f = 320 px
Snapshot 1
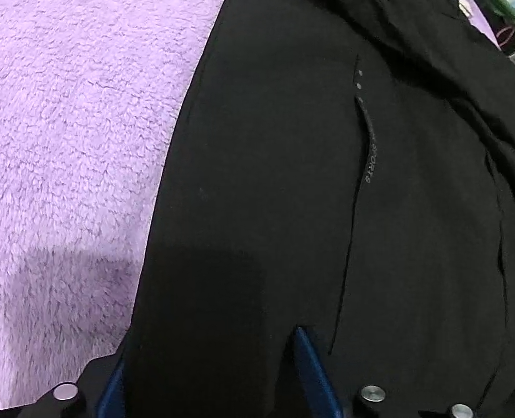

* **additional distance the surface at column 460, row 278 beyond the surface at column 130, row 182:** 6.4 centimeters
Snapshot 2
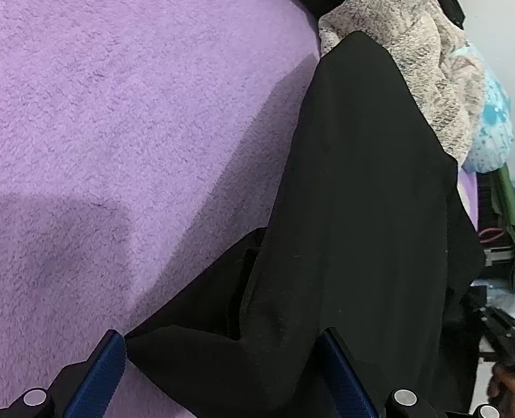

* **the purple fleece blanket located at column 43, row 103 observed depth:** 12.3 centimeters
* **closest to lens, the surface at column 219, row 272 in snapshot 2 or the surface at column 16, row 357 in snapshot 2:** the surface at column 16, row 357 in snapshot 2
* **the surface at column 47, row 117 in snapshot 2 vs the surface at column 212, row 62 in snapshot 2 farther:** the surface at column 212, row 62 in snapshot 2
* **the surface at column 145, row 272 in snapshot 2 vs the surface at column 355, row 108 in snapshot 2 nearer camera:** the surface at column 145, row 272 in snapshot 2
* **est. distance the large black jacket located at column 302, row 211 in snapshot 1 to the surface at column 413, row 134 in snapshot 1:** 13.0 centimeters
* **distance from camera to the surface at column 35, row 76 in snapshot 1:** 10.1 centimeters
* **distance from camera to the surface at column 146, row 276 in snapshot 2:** 14.6 centimeters
